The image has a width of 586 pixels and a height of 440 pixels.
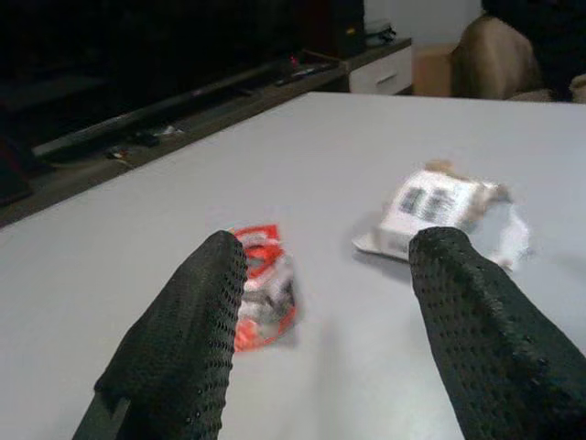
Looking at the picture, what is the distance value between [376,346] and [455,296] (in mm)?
179

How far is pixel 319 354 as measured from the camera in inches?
9.69

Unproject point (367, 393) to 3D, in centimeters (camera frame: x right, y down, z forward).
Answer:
(4.1, 10.0, 21.6)

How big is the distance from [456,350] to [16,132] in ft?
3.860

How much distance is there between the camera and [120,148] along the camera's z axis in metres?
1.075

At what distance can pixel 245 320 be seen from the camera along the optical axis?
0.284 m

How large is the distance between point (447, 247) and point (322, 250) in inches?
10.14

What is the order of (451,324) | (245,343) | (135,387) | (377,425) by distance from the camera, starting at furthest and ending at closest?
(245,343)
(377,425)
(451,324)
(135,387)

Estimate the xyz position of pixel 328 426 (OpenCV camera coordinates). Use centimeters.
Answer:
(1.7, 11.3, 20.4)

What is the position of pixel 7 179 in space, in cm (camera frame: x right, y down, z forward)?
(-66.8, -9.7, 85.8)

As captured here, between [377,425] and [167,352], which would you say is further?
[377,425]

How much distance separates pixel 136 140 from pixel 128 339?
1.167 metres

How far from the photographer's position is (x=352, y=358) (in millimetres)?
238

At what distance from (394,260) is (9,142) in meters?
1.031

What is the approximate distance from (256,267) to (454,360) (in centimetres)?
26.0

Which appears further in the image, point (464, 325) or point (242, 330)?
point (242, 330)

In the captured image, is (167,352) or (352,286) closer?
(167,352)

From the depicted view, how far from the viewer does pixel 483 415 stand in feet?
0.220

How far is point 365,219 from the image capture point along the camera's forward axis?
1.209 ft

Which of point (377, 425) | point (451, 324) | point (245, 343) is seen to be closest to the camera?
point (451, 324)

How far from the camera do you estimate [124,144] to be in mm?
1103

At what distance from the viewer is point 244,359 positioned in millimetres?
255

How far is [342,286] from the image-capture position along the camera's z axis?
296 mm
